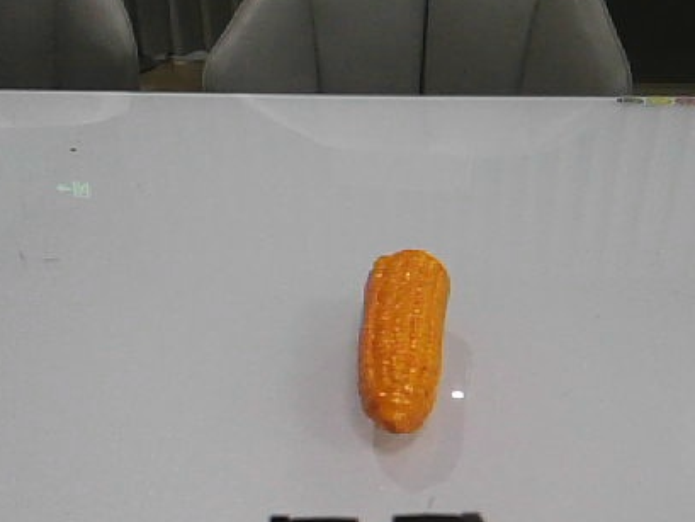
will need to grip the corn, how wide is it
roughly 3.9 centimeters
